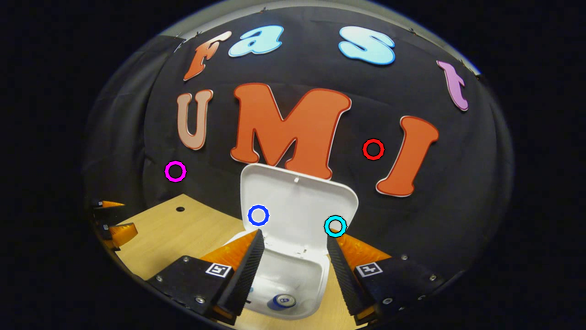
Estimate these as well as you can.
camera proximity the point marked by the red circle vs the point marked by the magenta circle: the point marked by the red circle
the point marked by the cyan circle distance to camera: 20.2 cm
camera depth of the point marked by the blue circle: 23.9 cm
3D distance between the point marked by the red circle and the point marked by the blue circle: 34.2 cm
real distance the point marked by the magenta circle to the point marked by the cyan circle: 86.0 cm
